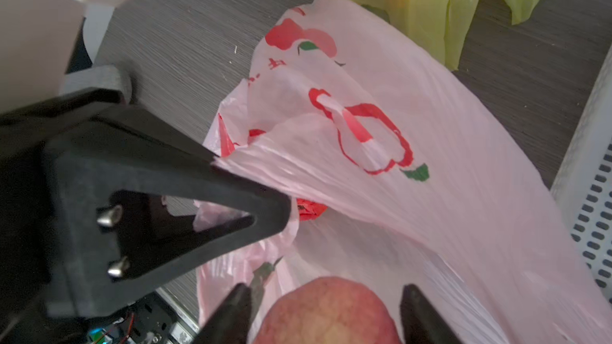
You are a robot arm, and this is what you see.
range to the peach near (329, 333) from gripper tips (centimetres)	2.1
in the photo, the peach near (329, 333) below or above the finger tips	below
